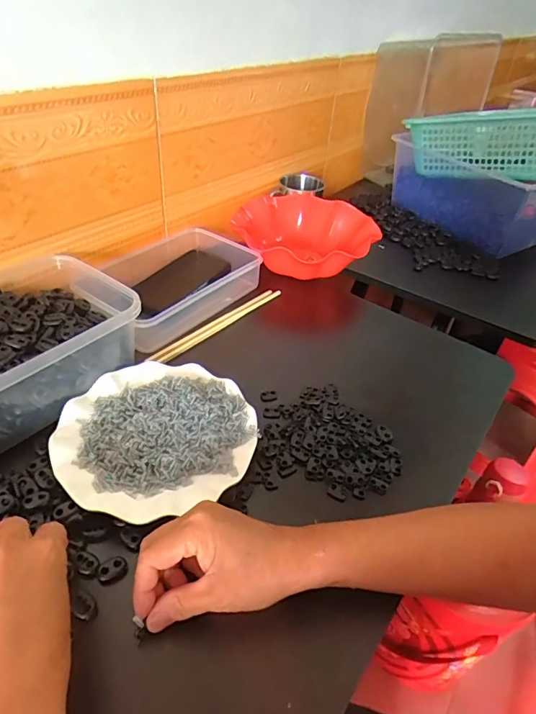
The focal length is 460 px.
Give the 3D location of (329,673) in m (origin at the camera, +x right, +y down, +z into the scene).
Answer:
(0.042, 0.218, 0.315)

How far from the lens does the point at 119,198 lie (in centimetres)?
60.2

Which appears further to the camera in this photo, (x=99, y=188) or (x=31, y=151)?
(x=99, y=188)

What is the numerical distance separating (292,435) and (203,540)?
0.172 m

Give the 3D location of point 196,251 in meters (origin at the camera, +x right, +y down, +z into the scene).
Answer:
(-0.115, -0.169, 0.734)

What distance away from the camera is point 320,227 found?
822 millimetres

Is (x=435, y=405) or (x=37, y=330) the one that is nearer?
(x=37, y=330)

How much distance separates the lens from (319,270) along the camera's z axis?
2.230ft

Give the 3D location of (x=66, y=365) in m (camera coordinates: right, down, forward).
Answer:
(-0.200, 0.009, 0.456)

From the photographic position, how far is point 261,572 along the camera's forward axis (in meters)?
0.307

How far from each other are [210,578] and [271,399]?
224 millimetres

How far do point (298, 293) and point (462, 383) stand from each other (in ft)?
0.870

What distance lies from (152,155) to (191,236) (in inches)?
5.52

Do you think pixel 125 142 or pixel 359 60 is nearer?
pixel 125 142

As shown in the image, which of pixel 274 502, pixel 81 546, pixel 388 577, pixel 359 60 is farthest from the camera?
pixel 359 60

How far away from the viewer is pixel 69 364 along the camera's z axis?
1.505 feet

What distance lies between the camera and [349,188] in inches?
40.48

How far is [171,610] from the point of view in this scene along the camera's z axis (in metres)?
0.314

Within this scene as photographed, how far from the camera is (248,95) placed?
709 mm

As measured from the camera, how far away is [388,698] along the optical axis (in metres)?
0.982

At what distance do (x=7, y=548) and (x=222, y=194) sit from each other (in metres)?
0.619

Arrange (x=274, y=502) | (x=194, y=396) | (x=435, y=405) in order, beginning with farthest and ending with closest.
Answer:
(x=435, y=405)
(x=194, y=396)
(x=274, y=502)

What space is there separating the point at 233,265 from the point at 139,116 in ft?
0.784
